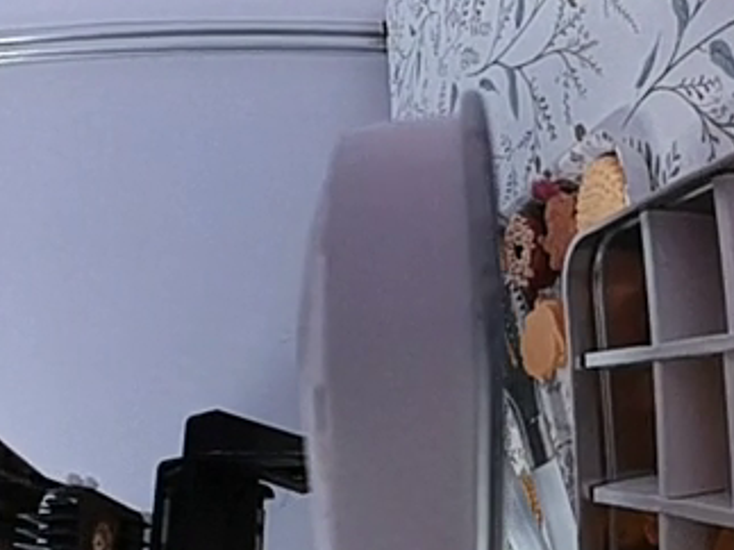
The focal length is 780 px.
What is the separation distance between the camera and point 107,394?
78.7 cm

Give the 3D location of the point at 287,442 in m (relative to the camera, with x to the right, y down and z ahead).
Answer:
(-0.033, 0.069, 0.314)

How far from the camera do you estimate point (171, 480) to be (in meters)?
0.31

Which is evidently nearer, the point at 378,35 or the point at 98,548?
the point at 98,548

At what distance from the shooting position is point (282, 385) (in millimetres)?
822

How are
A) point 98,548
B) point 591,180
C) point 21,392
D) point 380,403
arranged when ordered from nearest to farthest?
point 380,403 → point 98,548 → point 591,180 → point 21,392

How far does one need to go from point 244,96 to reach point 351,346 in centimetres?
85.1

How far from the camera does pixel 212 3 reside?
81.6 cm

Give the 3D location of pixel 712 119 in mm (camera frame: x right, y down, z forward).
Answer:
(126, -59, 263)

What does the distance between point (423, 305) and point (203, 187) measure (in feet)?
2.67

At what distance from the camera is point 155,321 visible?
2.652ft

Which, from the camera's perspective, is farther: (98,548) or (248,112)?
(248,112)

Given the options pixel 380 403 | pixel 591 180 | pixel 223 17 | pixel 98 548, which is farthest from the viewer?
pixel 223 17

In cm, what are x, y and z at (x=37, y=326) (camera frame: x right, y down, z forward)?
(-35.6, 5.0, 78.4)

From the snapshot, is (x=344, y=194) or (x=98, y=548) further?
(x=98, y=548)

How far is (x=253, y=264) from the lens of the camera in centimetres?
83.8

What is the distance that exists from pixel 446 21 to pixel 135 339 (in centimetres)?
45.8

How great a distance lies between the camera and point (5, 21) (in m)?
0.79

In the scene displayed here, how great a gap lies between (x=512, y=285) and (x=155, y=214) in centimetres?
51.9

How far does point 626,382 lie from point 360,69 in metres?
0.70

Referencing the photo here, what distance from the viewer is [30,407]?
2.521ft

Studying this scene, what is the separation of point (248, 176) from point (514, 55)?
0.45 m

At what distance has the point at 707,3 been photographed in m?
0.26
